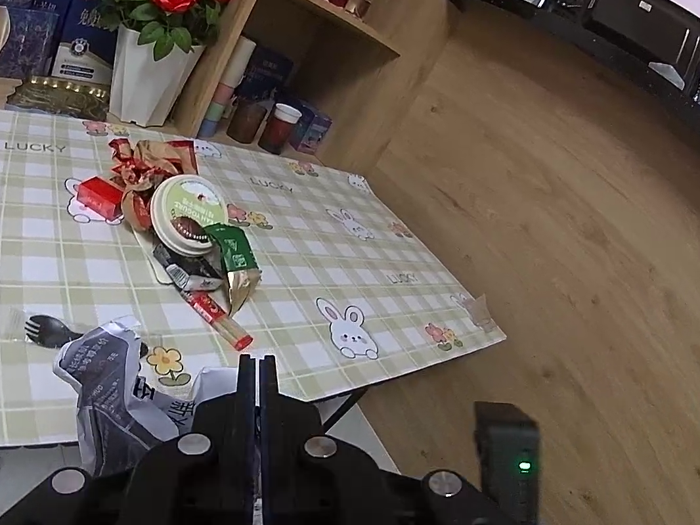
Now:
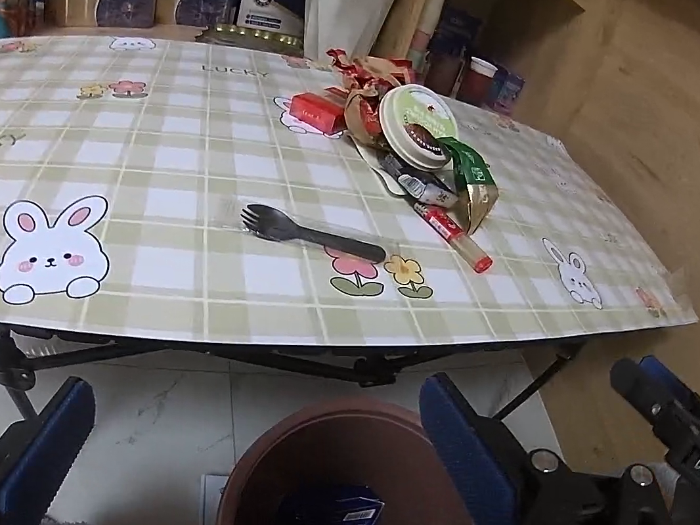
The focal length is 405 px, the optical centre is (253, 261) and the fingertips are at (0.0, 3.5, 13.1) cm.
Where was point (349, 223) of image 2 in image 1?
[117, 320]
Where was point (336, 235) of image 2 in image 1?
[104, 337]
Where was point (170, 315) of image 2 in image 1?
out of view
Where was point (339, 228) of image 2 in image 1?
[108, 329]
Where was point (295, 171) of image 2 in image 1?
[74, 270]
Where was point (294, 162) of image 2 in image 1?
[74, 259]
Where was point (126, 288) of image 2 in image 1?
out of view
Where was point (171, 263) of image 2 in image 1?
out of view
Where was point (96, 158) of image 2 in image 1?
out of view
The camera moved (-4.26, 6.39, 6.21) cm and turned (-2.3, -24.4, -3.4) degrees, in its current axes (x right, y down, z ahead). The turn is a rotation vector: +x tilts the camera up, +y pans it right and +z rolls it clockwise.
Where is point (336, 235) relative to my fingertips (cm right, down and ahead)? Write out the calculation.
Match in image 1: (104, 337)
Lens distortion: small
With the camera's turn undone = (104, 337) rotated by (2.3, 24.4, 3.4) degrees = (280, 313)
Parallax in y = 313 - 235 = 78 px
Pixels from centre = 313 - 261 = 52 px
Depth = (focal length · move down - pixels from centre · move ahead) / parallax = (405 · 6.39 - 52 · 6.21) / 78 = (2587.95 - 322.92) / 78 = 2265.03 / 78 = 29.0 cm
Right of the camera = (x - centre x) · depth / focal length = (336 - 253) · 29.0 / 405 = 5.9 cm
Down from the camera = (y - centre y) · depth / focal length = (235 - 261) · 29.0 / 405 = -1.9 cm
From the fingertips = (right, down, depth) - fingertips = (5.9, -1.9, 29.0) - (0.0, 3.5, 13.1) = (5.9, -5.4, 15.9) cm
Between the fingers? no
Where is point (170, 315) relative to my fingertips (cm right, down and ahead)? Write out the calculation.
Match in image 1: out of view, so can't triangulate
Depth ≈ 21.0 cm
Right of the camera = (x - centre x) · depth / focal length = (170 - 253) · 21.0 / 405 = -4.3 cm
Down from the camera = (y - centre y) · depth / focal length = (315 - 261) · 21.0 / 405 = 2.8 cm
From the fingertips = (right, down, depth) - fingertips = (-4.3, 2.8, 21.0) - (0.0, 3.5, 13.1) = (-4.3, -0.7, 7.9) cm
Between the fingers? no
